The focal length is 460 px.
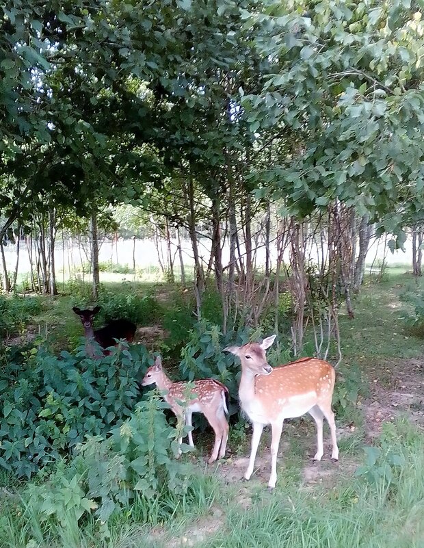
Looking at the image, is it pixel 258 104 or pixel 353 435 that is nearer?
pixel 258 104

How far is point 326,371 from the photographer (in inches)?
135

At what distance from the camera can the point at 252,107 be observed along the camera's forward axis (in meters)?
3.17

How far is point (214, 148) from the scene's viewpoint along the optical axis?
13.8 feet

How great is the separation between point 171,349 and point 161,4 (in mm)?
3599

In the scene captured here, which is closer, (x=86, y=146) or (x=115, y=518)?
(x=115, y=518)

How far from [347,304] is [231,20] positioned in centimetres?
560

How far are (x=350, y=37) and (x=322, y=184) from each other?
963 mm

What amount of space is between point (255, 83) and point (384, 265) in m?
9.48

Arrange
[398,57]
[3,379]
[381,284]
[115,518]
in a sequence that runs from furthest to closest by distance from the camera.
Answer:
[381,284] > [3,379] > [398,57] > [115,518]

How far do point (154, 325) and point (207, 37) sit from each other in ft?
14.7

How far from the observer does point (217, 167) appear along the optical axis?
15.7ft

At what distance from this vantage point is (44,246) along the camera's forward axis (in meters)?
10.6

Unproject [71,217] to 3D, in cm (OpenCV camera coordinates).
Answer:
(-252, -102, 833)

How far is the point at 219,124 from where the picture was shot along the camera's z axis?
449 centimetres

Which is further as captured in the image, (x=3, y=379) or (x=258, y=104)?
(x=3, y=379)

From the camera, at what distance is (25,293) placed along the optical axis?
36.8 feet

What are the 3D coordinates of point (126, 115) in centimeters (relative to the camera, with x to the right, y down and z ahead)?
(-80, -149, 436)

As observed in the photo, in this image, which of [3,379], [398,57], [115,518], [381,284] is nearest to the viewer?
[115,518]

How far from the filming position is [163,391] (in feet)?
9.93

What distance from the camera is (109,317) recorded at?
7.16m

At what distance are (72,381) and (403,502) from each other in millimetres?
2416

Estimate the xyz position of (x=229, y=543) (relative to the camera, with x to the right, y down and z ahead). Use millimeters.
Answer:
(90, 1393, 2402)
